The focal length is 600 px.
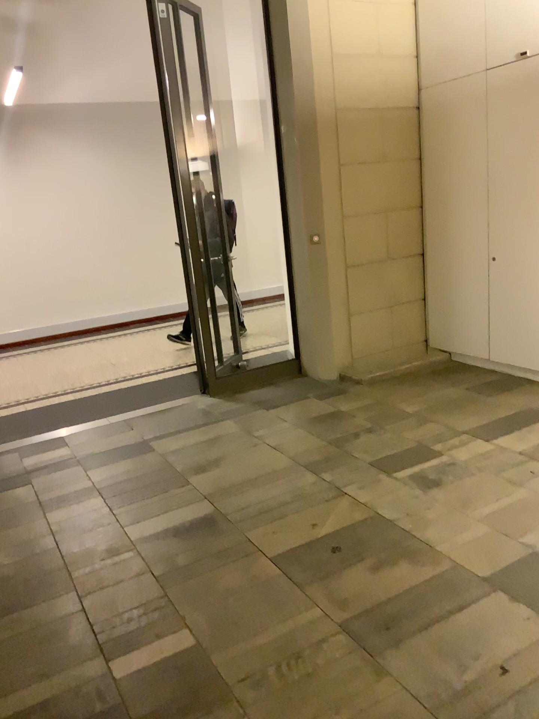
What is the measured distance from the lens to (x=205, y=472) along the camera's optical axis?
11.6 ft

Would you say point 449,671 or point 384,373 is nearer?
point 449,671

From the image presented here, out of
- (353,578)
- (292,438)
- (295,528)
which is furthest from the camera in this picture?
(292,438)

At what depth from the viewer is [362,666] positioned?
1.95 meters

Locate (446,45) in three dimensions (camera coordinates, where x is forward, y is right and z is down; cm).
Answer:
(450, 134, -231)

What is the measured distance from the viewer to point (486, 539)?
8.40 ft

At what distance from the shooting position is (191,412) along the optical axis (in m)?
4.57

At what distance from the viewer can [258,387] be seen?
4938 millimetres

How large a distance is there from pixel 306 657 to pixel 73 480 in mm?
2050

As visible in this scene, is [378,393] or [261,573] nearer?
[261,573]

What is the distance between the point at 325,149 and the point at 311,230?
622 millimetres

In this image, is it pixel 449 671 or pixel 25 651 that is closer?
pixel 449 671

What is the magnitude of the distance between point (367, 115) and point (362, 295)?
1.42m

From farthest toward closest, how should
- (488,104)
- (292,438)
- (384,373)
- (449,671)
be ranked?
(384,373) → (488,104) → (292,438) → (449,671)

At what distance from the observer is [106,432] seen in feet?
14.2

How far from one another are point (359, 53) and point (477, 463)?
10.6ft

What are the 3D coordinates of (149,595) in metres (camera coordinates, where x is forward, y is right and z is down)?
(2.42, -0.48, 0.99)

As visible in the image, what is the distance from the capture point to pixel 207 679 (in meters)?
1.95

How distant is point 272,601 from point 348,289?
3015 mm

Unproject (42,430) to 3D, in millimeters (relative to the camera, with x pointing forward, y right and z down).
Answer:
(4473, -1695, 585)

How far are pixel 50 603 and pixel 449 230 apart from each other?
393 cm

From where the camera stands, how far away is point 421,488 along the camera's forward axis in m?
3.06

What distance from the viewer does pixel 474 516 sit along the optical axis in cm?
274
